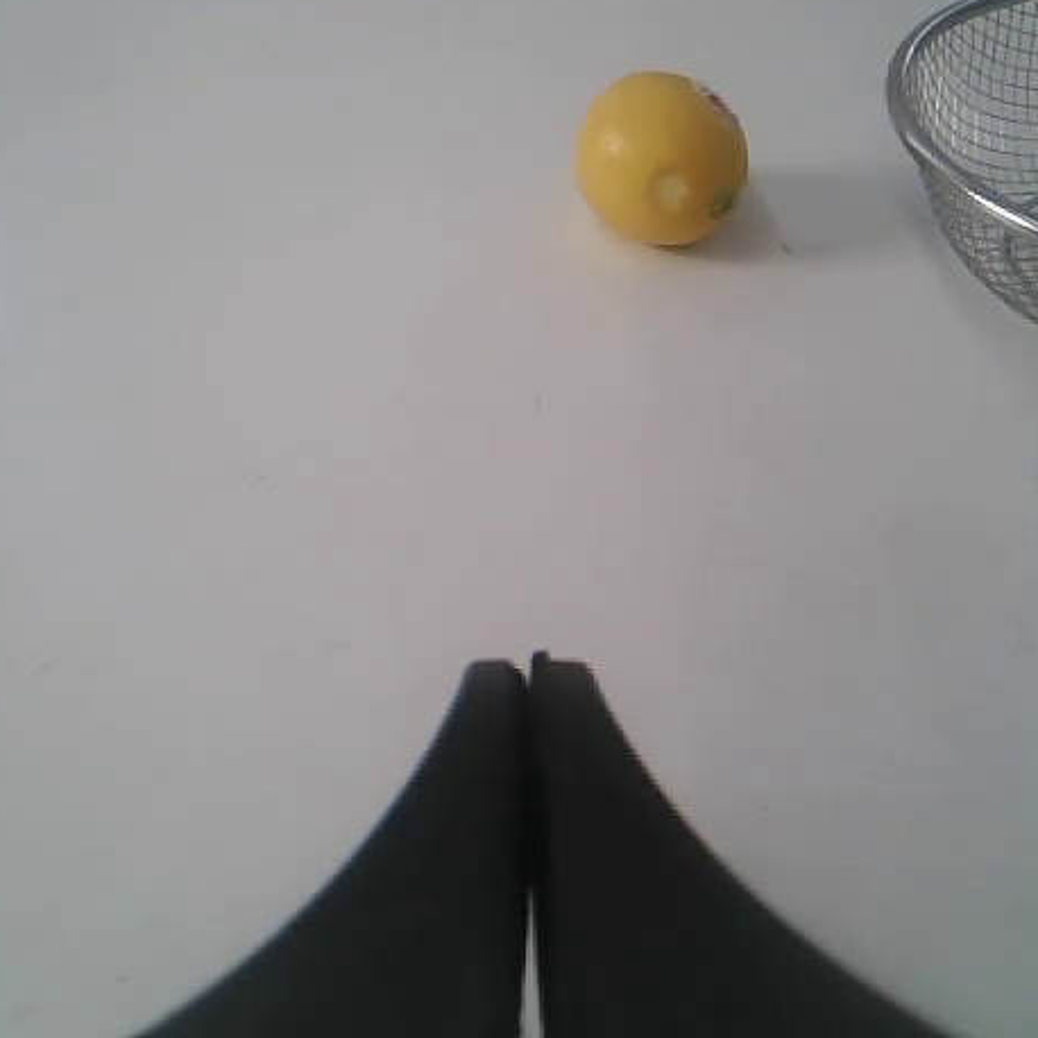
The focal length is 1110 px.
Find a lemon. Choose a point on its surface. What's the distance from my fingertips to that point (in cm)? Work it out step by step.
Where the fingertips would meet: pixel (526, 741), depth ~ 12.0 cm
Lemon: pixel (662, 155), depth ~ 36.2 cm
Ahead = object depth - fingertip depth = 36.2 - 12.0 = 24.2 cm
Right of the fingertips ~ 4.8 cm
Down from the fingertips ~ -12.5 cm
Total distance = sqrt(ahead**2 + right**2 + down**2) = sqrt(24.2**2 + 4.8**2 + (-12.5)**2) = 27.7 cm
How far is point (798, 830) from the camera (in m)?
0.24
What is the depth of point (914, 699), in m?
0.27
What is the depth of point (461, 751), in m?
0.10
